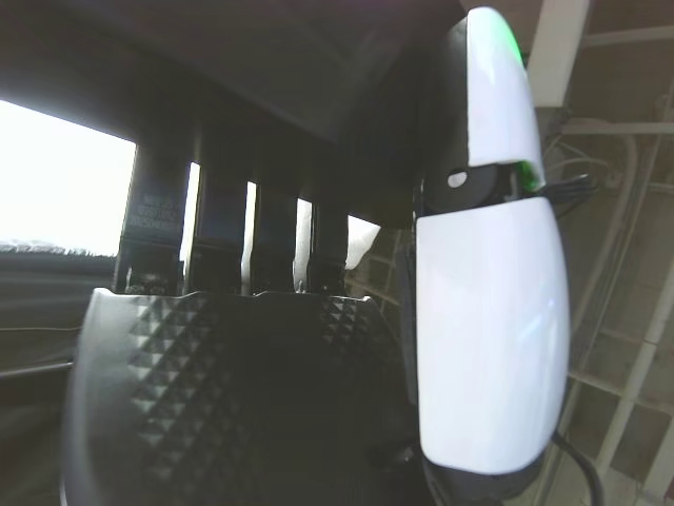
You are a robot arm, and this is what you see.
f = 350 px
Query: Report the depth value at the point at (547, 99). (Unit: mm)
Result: 1763 mm
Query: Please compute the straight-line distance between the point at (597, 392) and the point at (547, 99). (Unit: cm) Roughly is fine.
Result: 160 cm
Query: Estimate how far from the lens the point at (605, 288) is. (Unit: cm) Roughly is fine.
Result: 192 cm
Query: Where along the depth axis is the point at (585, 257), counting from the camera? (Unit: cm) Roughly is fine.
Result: 194 cm
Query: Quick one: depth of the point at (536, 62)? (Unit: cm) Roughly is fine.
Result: 178 cm
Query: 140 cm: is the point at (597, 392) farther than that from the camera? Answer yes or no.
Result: yes
